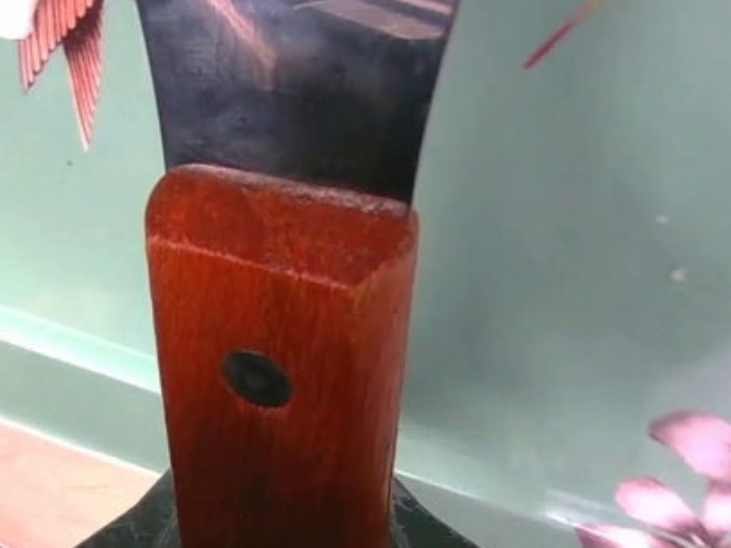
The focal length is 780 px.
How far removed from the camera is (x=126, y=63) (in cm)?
13.1

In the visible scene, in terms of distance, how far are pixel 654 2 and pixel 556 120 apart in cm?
2.0

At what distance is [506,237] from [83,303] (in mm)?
96

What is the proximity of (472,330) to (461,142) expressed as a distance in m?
0.037

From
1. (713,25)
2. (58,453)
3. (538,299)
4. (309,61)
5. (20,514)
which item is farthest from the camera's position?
(20,514)

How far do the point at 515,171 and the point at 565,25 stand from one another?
0.023 m

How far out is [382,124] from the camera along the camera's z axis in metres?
0.069

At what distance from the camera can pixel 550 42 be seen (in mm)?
112

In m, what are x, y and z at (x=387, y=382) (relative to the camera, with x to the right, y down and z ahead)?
(0.002, 0.011, 0.075)

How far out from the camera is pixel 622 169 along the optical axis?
0.395 ft

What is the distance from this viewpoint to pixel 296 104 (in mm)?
70

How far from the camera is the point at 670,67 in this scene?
110mm

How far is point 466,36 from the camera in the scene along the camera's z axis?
0.115m

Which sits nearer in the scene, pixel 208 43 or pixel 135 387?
pixel 208 43

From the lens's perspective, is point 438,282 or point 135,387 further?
point 135,387

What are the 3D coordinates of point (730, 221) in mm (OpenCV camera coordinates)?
(54, -8, 121)

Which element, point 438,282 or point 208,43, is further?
point 438,282

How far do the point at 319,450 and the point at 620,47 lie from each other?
0.071m

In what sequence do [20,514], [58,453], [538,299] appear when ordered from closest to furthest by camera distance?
[538,299] < [58,453] < [20,514]

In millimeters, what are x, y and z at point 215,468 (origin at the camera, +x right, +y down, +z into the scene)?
(-16, 21, 81)

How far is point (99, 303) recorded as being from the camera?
16.9 cm

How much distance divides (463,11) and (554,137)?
2.3 cm

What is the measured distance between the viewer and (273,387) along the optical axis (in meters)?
0.074
